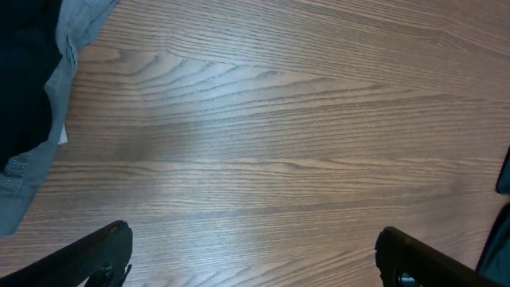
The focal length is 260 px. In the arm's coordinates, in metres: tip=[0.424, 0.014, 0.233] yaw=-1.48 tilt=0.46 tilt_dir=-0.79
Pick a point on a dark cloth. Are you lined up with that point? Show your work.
Dark cloth: at (30, 56)
Going straight down, the gripper lands at: (185, 140)
Gap right in the image: about -0.109 m
Gap up in the image: about 0.077 m
Image right, in the arm's axes = (cos(yaw), sin(yaw)) = (cos(-1.48), sin(-1.48)) = (0.091, -0.996)
Image up, in the arm's axes = (-sin(yaw), cos(yaw)) = (0.996, 0.091)
Move = gap right * image right + gap up * image up = -0.109 * (0.091, -0.996) + 0.077 * (0.996, 0.091) = (0.067, 0.116) m
Goal = tip + move = (0.424, 0.014) + (0.067, 0.116) = (0.491, 0.130) m
Distance to move = sqrt(0.067^2 + 0.116^2) = 0.134 m
Lined up (within 0.02 m)? 0.134 >= 0.02, so no
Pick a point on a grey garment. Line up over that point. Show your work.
Grey garment: at (84, 13)
Going straight down, the gripper lands at: (185, 140)
Gap right in the image: about -0.083 m
Gap up in the image: about 0.120 m
Image right, in the arm's axes = (cos(yaw), sin(yaw)) = (cos(-1.48), sin(-1.48)) = (0.091, -0.996)
Image up, in the arm's axes = (-sin(yaw), cos(yaw)) = (0.996, 0.091)
Move = gap right * image right + gap up * image up = -0.083 * (0.091, -0.996) + 0.120 * (0.996, 0.091) = (0.112, 0.094) m
Goal = tip + move = (0.424, 0.014) + (0.112, 0.094) = (0.536, 0.108) m
Distance to move = sqrt(0.112^2 + 0.094^2) = 0.146 m
Already lined up (within 0.02 m)? 0.146 >= 0.02, so no
